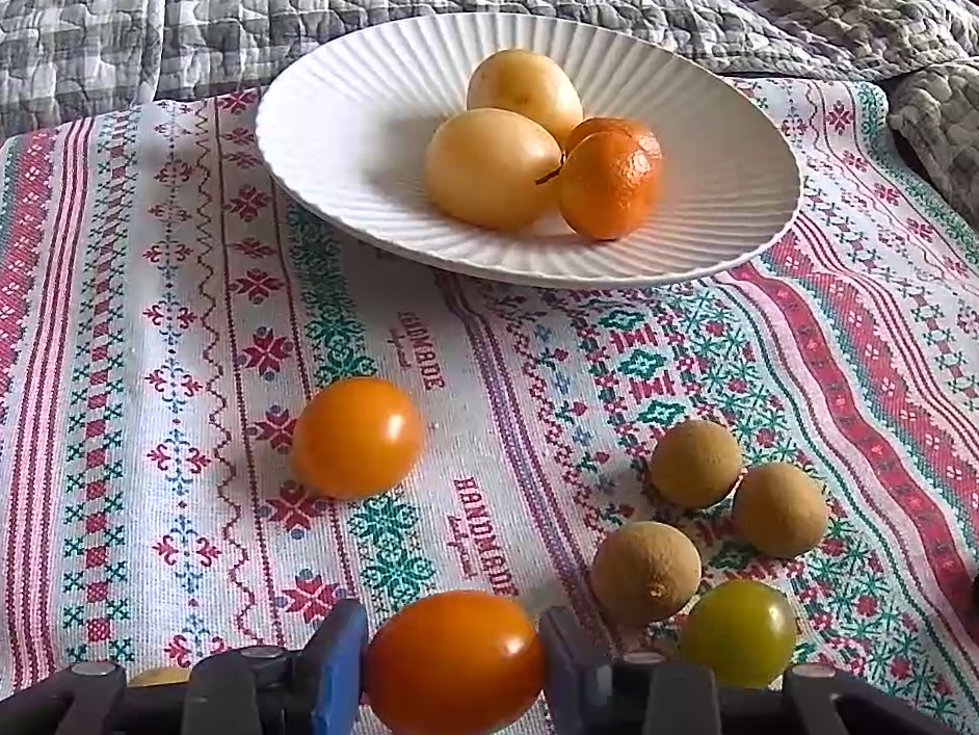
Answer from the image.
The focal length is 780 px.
Q1. Seen from in front of a backlit sign showing this photo, does the brown round fruit at [646, 571] appear to the left or right of the loose orange tomato at [356, 436]?
A1. Right

Q2. If the green tomato at [739, 630] is towed to the right on screen, is it being pulled toward the loose orange tomato at [356, 436]?
A2. No

Q3. In a NumPy image array indexed as img[row, col] with row 0 at the top, is the row index of the loose orange tomato at [356, 436] larger than that of the green tomato at [739, 630]?
A3. No

Q4. Is the white plate at [328, 146] closer to the image's right edge than to its left edge?
A4. No

Q5. Scanning sideways across the image, starting from which edge, left or right, would the white plate at [328, 146] turn up sooner?
A5. Left

Q6. Which direction, left or right, would you tug the brown round fruit at [646, 571] to get it farther from the middle of the image?
A6. Right

